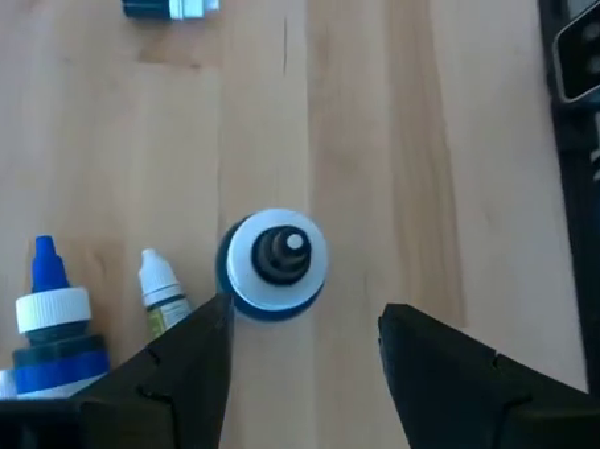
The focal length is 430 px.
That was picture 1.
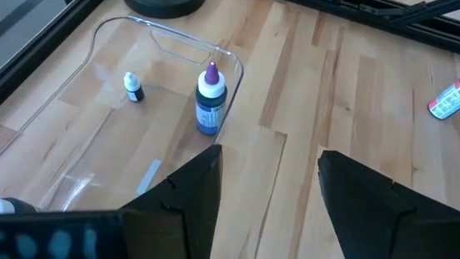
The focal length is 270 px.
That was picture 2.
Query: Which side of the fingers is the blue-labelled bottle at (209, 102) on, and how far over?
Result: Should be 5.2 cm to the left.
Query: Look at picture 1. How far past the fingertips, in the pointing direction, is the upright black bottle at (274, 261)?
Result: The upright black bottle at (274, 261): 0.6 cm.
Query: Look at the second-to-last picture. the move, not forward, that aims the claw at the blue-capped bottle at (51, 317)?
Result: You'd go 9.6 cm to the left and 2.9 cm down.
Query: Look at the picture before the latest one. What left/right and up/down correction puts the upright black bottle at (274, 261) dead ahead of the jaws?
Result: It needs 0.9 cm to the left and 1.2 cm up.
